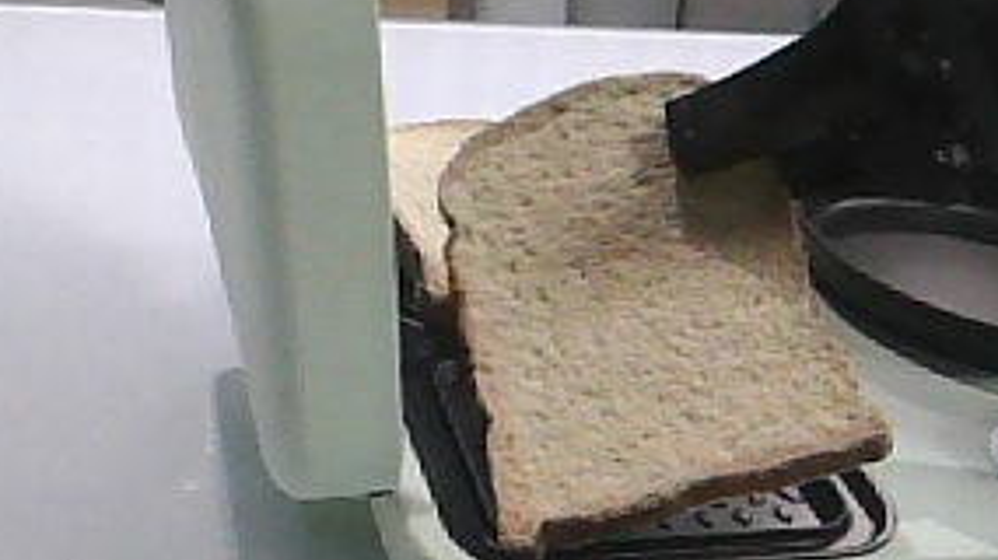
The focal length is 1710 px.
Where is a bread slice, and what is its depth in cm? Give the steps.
Location: (667, 372)
Opposite edges: (472, 345), (799, 252)
Apparent size = sqrt((799 - 472)^2 + (345 - 252)^2) = 340 px
Real size ≈ 9.4 cm
Depth = focal length * real size / apparent size = 1710 * 9.4 / 340 = 47.3 cm
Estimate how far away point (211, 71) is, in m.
0.390
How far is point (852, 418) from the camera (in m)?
0.450
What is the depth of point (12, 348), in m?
0.611
